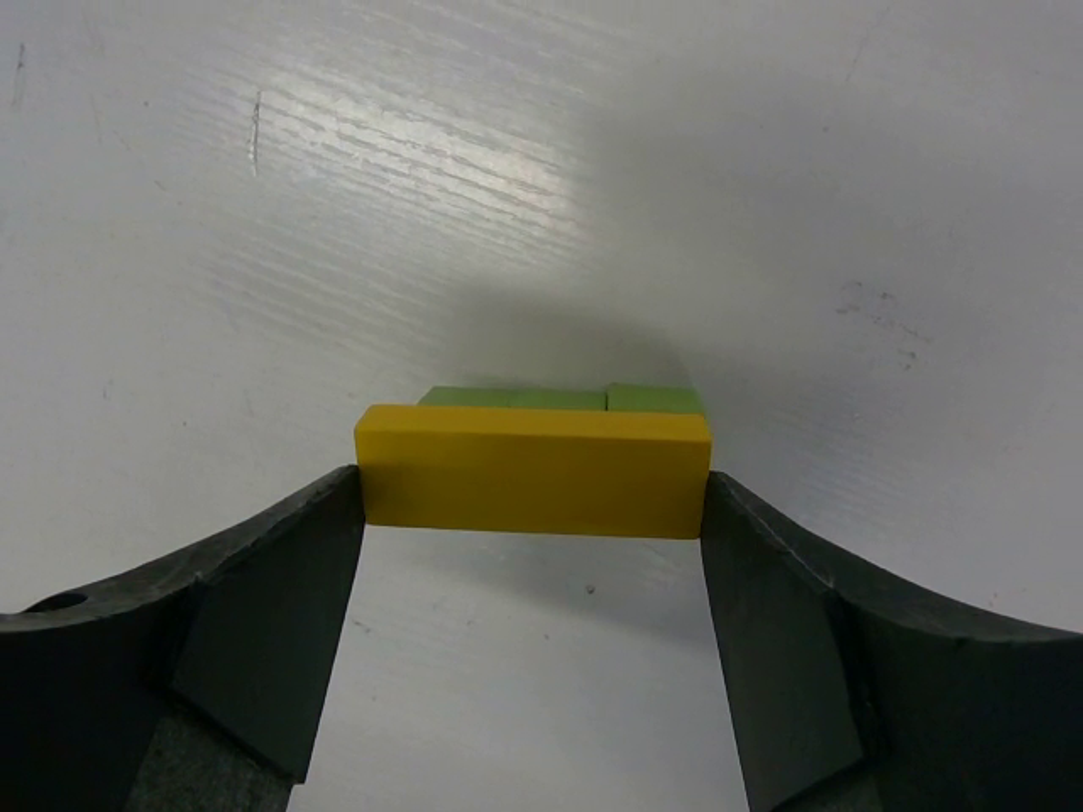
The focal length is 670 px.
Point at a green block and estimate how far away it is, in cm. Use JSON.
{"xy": [621, 396], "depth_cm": 18.1}
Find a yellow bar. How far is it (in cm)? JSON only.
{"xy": [442, 466], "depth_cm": 14.1}
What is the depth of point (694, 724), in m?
0.218
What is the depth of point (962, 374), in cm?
17.7
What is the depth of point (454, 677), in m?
0.221
